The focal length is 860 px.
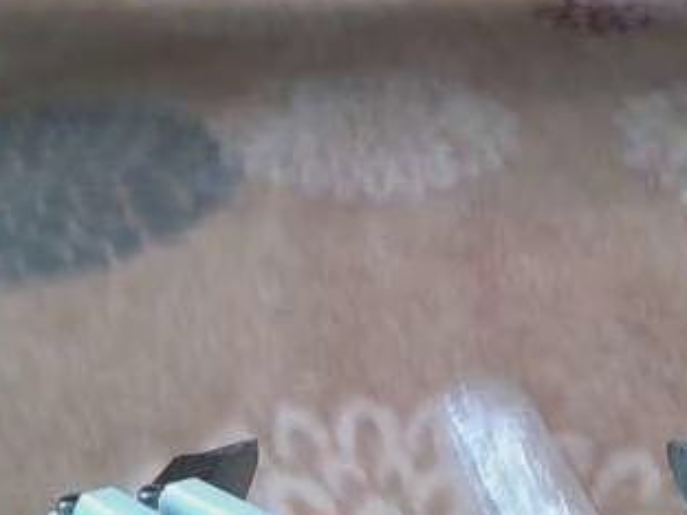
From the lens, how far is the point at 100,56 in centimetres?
115.7

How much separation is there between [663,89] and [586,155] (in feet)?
0.790

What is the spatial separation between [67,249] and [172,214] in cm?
9.7

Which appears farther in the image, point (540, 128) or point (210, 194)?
point (540, 128)

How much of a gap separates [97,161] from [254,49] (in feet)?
1.197

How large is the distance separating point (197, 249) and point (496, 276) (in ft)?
0.826

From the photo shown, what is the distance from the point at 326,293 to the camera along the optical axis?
0.682m

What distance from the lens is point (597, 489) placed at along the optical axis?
1.658 feet

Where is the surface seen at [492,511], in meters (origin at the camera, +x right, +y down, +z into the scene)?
(0.079, 0.136, 0.454)

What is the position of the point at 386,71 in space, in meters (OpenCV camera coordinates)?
(0.056, -0.237, 1.098)

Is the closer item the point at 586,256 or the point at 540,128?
the point at 586,256

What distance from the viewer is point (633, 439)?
1.768 feet

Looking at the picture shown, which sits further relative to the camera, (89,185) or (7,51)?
(7,51)

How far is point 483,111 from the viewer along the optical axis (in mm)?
990

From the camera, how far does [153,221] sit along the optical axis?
30.83 inches

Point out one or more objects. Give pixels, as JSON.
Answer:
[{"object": "clear wrapper", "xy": [500, 454]}]

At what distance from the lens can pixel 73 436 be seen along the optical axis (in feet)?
1.820

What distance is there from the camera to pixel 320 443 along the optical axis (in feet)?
1.783
